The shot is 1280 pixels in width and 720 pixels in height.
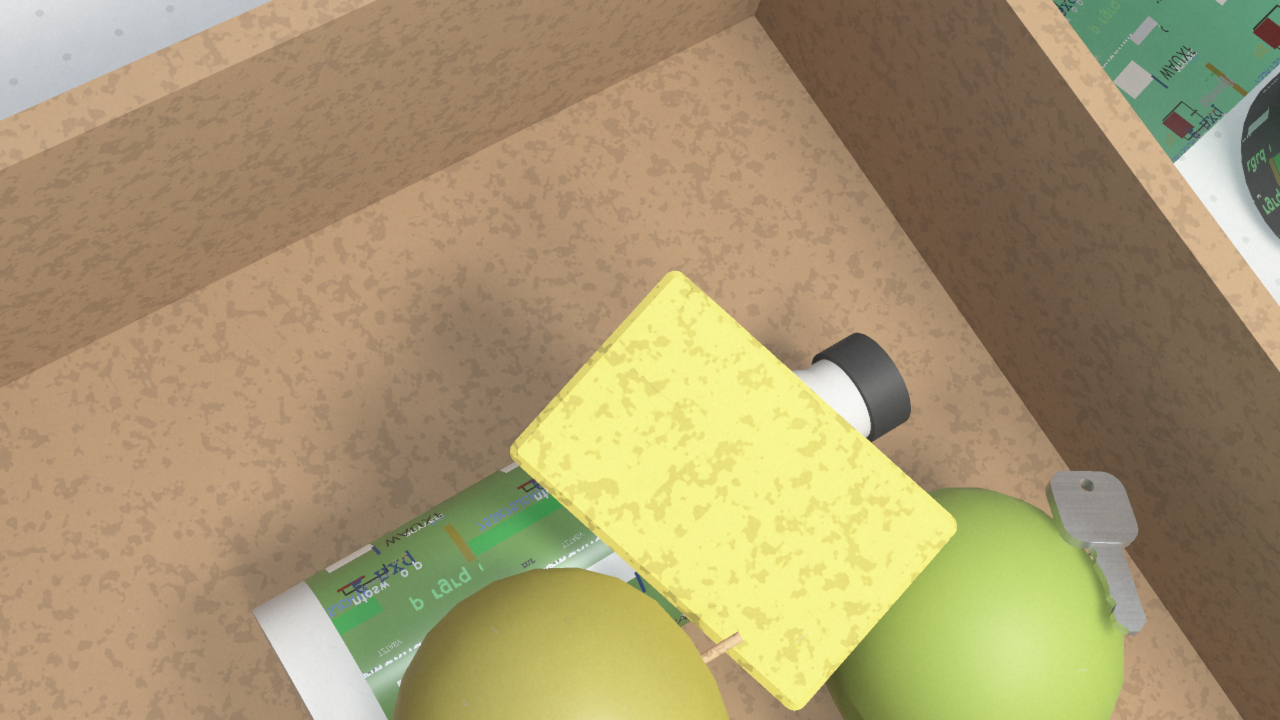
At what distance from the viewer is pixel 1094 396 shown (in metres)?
0.464

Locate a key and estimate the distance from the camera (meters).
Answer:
(1100, 533), 0.411 meters

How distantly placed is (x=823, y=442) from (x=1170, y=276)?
0.339 feet

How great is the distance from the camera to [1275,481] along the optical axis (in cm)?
40.9

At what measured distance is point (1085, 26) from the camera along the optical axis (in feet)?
1.543

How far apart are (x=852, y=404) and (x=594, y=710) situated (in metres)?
0.152

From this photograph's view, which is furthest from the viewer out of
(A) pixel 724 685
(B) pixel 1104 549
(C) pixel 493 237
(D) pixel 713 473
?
(C) pixel 493 237

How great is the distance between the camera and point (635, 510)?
37.8 cm

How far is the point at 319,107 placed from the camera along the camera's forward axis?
1.359 ft

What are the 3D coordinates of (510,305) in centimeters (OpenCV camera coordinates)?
(-4.0, -1.7, 48.7)

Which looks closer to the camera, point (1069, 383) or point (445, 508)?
point (445, 508)

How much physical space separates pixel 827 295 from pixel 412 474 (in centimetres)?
14.3

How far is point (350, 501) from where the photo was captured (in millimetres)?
460

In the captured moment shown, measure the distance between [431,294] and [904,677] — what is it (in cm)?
18.5

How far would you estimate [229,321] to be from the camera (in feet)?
1.549

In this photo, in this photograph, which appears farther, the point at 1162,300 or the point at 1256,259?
the point at 1256,259

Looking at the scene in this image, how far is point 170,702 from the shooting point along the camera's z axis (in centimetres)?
43.5

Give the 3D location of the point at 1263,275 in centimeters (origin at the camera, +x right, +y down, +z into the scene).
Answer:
(21.0, -2.8, 53.4)
